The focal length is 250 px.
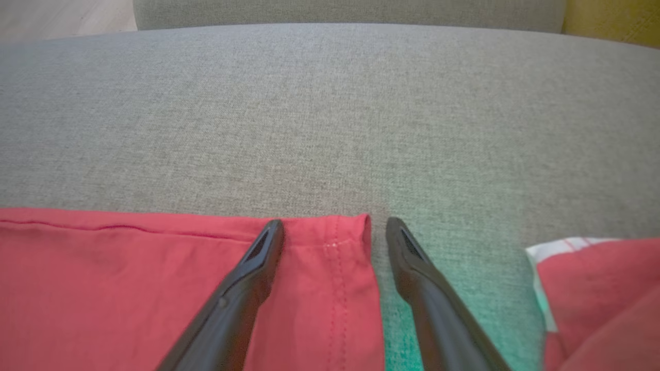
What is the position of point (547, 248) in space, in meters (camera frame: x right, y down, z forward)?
(0.075, 0.015, 0.086)

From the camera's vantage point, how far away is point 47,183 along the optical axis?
0.119m

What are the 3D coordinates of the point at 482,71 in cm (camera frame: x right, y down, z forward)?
(8.8, -7.8, 14.4)

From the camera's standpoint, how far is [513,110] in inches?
5.05

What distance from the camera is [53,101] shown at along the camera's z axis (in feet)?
0.494

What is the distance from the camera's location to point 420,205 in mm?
106

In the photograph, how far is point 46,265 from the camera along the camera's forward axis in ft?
0.317

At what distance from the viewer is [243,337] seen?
0.068 metres

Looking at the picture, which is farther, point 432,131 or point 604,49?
point 604,49

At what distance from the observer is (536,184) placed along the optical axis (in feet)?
0.356

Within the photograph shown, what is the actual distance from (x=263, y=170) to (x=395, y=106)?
2.96 inches

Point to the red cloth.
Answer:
[129,288]

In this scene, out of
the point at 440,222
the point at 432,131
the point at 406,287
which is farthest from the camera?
the point at 432,131

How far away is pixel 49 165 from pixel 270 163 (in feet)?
0.386

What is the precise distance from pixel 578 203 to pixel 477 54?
10.7 centimetres

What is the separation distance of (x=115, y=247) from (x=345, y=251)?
92 mm

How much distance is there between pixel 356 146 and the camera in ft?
0.394

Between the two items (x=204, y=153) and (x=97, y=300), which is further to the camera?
(x=204, y=153)
